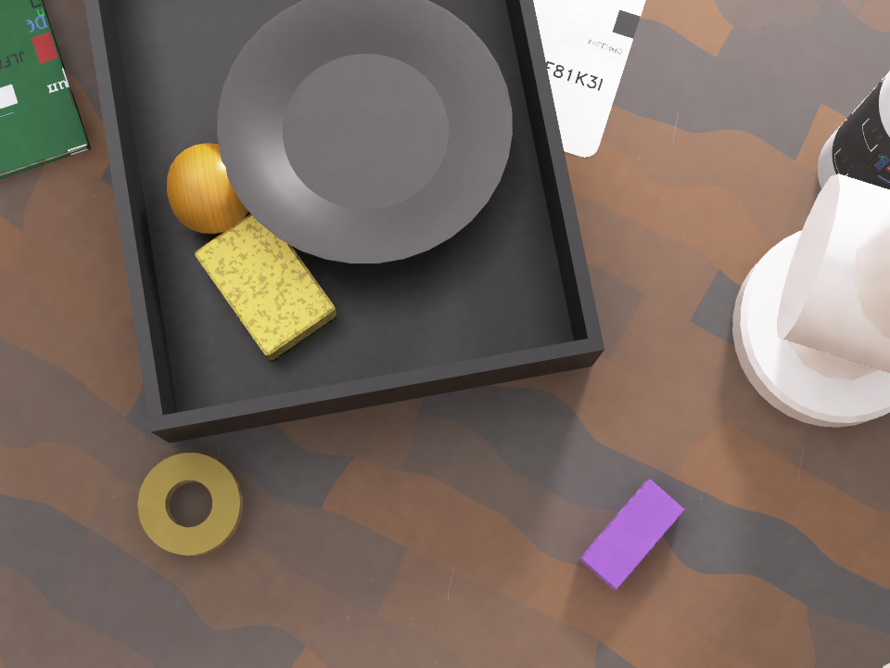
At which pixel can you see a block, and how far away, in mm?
[631,534], 1040 mm

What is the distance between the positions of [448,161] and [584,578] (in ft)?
0.988

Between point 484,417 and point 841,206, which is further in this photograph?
point 484,417

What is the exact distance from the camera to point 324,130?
1059 millimetres

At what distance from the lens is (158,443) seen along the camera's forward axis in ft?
3.499

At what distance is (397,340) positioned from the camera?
1.078m

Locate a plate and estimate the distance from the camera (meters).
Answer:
(364, 127), 1.060 meters

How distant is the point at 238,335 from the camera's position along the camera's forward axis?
1077mm

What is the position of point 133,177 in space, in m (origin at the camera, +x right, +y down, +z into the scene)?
(-0.215, -0.108, 1.060)

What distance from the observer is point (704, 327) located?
1087 mm

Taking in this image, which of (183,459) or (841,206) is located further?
(183,459)

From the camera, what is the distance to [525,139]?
1.104 metres

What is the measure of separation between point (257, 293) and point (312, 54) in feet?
0.565

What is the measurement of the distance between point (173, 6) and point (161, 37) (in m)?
0.025

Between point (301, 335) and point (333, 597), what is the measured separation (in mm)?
181

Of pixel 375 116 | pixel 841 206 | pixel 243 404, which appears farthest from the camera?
pixel 375 116

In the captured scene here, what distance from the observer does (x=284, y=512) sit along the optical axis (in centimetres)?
106.0

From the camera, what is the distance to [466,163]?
3.438ft

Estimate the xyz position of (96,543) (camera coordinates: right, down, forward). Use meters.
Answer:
(-0.239, 0.144, 1.054)
